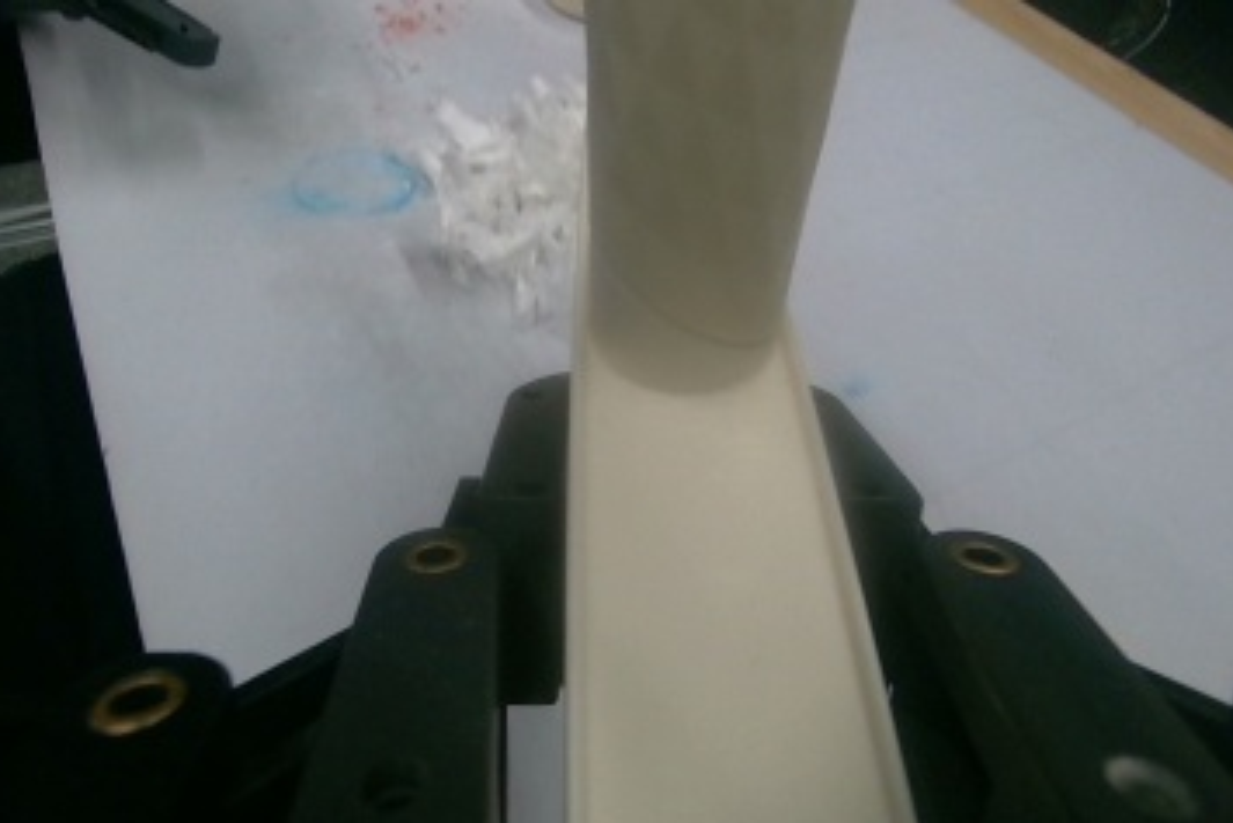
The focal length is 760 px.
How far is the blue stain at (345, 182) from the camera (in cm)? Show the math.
Real span ≈ 5.2 cm
Edge pixels: (293, 182), (425, 182)
Apparent span = 425 − 293 = 132 px
Distance = focal length × real span / apparent span = 760 × 5.2 / 132 = 29.9 cm
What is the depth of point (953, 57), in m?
0.422
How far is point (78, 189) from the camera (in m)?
0.285
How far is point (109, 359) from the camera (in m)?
0.239
